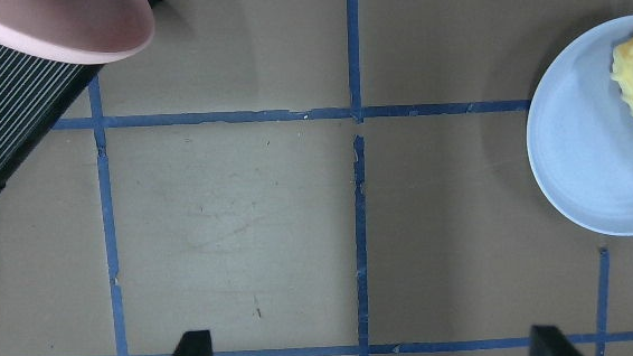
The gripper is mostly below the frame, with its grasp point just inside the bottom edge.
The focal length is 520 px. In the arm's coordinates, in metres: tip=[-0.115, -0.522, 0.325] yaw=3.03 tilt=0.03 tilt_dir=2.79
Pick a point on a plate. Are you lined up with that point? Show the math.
Plate: pixel (591, 153)
Where the gripper would land: (332, 172)
Gap right in the picture ≈ 0.245 m
Gap up in the picture ≈ 0.011 m
Picture right, in the arm's axes = (cos(yaw), sin(yaw)) = (cos(3.03), sin(3.03)) = (-0.994, 0.111)
Picture up, in the arm's axes = (-sin(yaw), cos(yaw)) = (-0.111, -0.994)
Move = gap right * picture right + gap up * picture up = 0.245 * (-0.994, 0.111) + 0.011 * (-0.111, -0.994) = (-0.245, 0.016) m
Goal = tip + move = (-0.115, -0.522) + (-0.245, 0.016) = (-0.360, -0.506) m
Length of the move = sqrt((-0.245)^2 + 0.016^2) = 0.246 m
Lined up (within 0.02 m)? 0.246 >= 0.02, so no
